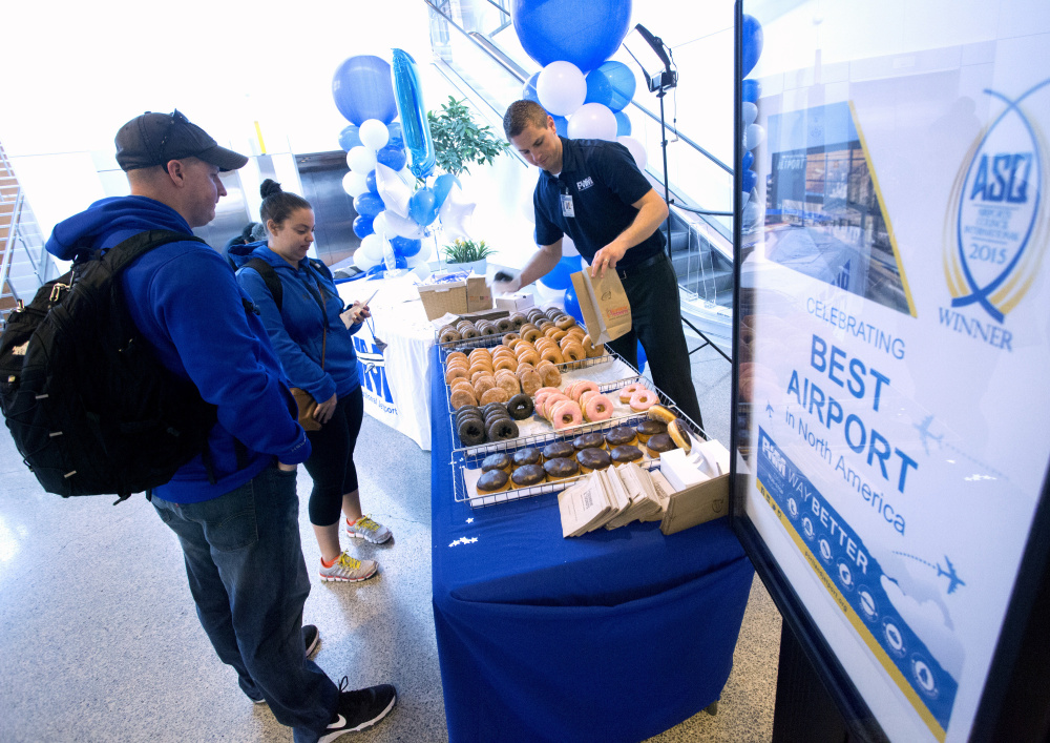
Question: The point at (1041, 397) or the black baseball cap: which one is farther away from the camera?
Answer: the black baseball cap

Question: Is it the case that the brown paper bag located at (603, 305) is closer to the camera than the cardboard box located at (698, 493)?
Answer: nope

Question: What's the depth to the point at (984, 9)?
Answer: 0.62 metres

